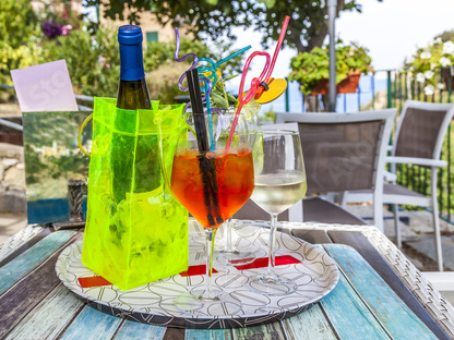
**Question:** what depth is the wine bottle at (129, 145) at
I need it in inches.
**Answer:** 33.6 in.

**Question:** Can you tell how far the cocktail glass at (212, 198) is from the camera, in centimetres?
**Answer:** 80.4 cm.

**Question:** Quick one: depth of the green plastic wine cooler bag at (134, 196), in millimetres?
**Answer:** 854 mm.

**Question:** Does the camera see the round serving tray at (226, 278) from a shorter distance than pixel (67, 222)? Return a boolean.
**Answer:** True

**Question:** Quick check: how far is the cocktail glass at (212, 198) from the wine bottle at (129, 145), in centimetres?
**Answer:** 13.0 cm.

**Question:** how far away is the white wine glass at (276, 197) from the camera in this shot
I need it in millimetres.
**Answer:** 909 mm.

